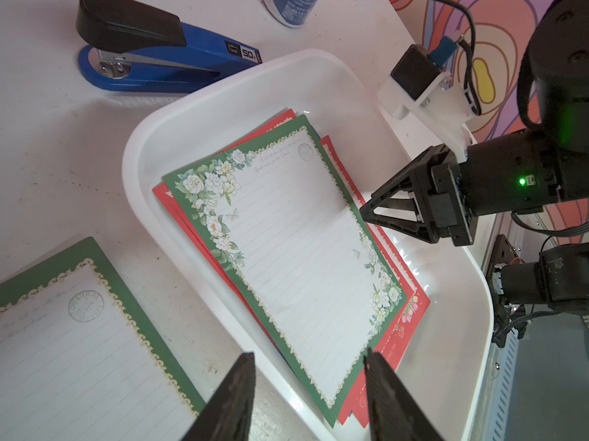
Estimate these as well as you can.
**Question:** If the goal is alignment with the stationery paper seen at (264, 198), is the correct sideways move for the gripper right or left?
a) right b) left
**Answer:** b)

**Question:** For lining up with the blue stapler seen at (144, 53), which lateral direction is correct for the gripper?
a) right b) left
**Answer:** b)

**Question:** Determine whether a 30 centimetres forward translation of the gripper leaves the fingertips short of the point level with the blue stapler seen at (144, 53).
a) Yes b) No
**Answer:** b)

**Question:** As seen in this image, should the gripper go up or down to move away from the blue stapler seen at (144, 53)?
a) down b) up
**Answer:** a)

**Question:** If the robot picked up the blue stapler seen at (144, 53) and carried it over to the stationery paper seen at (264, 198), would it move up or down in the image?
a) down b) up
**Answer:** a)

